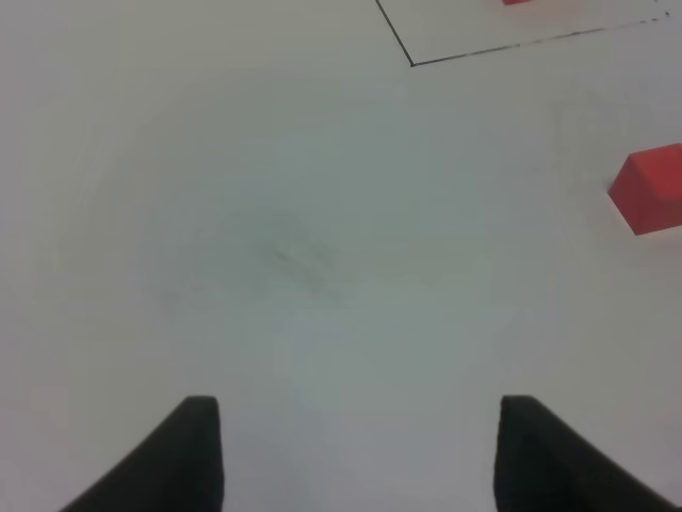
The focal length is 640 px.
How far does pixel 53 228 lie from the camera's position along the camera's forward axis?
0.43 m

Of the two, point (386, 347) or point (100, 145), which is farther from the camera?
point (100, 145)

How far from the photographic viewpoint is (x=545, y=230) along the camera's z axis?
0.44 m

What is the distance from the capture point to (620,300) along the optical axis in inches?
16.15

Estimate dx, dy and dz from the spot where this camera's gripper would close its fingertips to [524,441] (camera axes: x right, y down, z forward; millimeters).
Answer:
(26, -1, -18)

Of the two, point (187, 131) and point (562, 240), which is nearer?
point (562, 240)

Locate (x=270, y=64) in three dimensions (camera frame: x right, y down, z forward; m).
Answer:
(-0.063, -0.160, 0.532)

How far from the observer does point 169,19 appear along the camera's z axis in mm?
562

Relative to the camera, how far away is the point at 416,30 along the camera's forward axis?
564 mm

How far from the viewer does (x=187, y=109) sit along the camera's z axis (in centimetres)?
49.8

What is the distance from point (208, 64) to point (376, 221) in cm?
20.8

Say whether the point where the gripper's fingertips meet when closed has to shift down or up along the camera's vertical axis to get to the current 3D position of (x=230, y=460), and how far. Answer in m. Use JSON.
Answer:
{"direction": "down", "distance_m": 0.076}

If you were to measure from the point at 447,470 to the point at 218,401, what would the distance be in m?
0.13

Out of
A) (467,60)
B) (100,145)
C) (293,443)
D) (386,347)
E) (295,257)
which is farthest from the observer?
(467,60)

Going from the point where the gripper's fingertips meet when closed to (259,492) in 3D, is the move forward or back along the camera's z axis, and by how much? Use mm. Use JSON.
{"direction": "forward", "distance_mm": 211}

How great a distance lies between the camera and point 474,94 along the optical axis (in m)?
0.52

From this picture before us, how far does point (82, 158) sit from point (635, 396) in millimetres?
395

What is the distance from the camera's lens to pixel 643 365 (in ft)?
1.26

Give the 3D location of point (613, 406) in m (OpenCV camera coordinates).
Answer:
(0.151, 0.083, 0.369)

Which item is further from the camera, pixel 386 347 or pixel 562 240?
pixel 562 240

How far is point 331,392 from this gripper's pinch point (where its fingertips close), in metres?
0.25

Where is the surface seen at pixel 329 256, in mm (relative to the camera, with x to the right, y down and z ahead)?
(-11, -2, 422)

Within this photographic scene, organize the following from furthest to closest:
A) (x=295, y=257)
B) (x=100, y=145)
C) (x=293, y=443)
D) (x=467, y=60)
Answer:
(x=467, y=60)
(x=100, y=145)
(x=295, y=257)
(x=293, y=443)

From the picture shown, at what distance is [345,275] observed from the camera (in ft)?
1.36

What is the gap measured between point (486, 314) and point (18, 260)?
0.30 m

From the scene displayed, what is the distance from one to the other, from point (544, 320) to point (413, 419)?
4.18 inches

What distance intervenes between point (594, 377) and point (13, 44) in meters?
0.51
